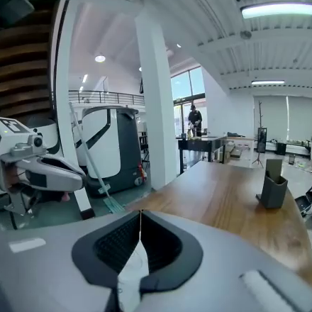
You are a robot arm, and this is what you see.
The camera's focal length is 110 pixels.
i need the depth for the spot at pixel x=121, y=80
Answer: Approx. 582.7 cm.
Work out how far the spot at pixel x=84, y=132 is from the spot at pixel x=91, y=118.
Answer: Approx. 17.9 cm.
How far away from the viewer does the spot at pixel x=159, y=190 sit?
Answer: Approx. 48.2 cm.
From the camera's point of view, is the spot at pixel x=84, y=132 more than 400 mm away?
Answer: Yep.
